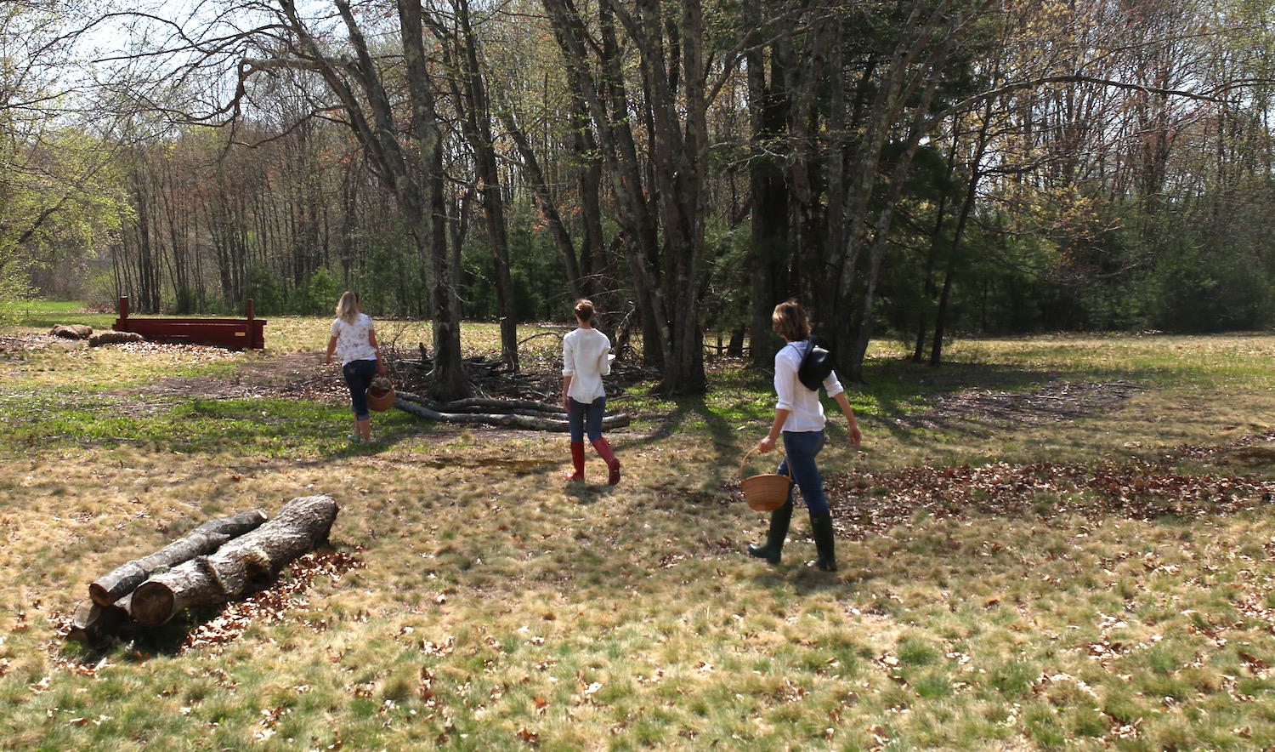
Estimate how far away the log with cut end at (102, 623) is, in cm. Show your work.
Endpoints: (72, 619), (129, 619)
Real size ≈ 34.5 cm
Size in pixels = 129 - 72 = 57 px
Focal length ≈ 840 px
Depth = focal length · real size / size in pixels = 840 · 34.5 / 57 = 508.4 cm
